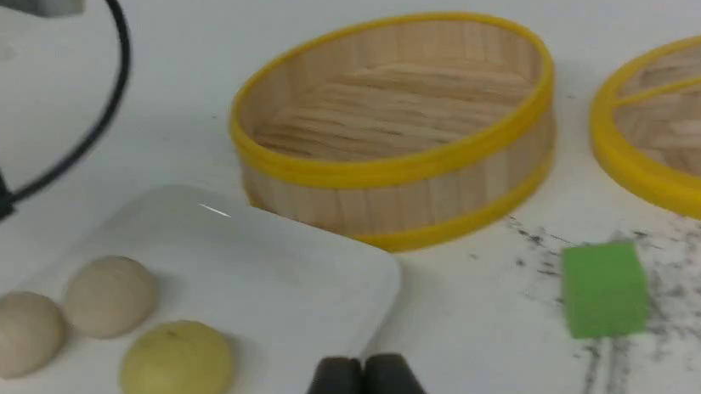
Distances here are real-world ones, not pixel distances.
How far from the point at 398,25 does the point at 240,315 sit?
0.283 metres

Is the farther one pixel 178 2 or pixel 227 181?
pixel 178 2

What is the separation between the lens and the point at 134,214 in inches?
20.82

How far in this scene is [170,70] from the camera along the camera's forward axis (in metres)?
0.790

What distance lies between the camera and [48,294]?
0.493 meters

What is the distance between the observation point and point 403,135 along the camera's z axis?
0.528m

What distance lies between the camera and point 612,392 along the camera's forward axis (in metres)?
0.359

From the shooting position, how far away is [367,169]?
17.37 inches

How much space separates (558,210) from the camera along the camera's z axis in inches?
18.92

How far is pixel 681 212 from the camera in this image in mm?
454

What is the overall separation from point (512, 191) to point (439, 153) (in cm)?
6.9

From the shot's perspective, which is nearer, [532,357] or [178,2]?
[532,357]

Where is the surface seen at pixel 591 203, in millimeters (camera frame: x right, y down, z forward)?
(148, 4, 479)

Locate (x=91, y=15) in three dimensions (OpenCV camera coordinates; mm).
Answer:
(-334, -234, 994)

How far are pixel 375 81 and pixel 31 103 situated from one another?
393mm

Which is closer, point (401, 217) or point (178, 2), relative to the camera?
point (401, 217)

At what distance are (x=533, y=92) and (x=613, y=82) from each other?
0.364 feet

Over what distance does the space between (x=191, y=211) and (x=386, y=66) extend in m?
0.203

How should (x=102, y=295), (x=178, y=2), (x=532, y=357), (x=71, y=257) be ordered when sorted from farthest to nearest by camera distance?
(x=178, y=2) > (x=71, y=257) > (x=102, y=295) > (x=532, y=357)

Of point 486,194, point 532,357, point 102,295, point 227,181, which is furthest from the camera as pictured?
point 227,181

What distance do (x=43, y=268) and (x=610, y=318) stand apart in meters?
0.362

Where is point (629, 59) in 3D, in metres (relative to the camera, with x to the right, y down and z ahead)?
(0.219, -0.109, 0.619)

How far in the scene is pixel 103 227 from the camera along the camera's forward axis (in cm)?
52.5
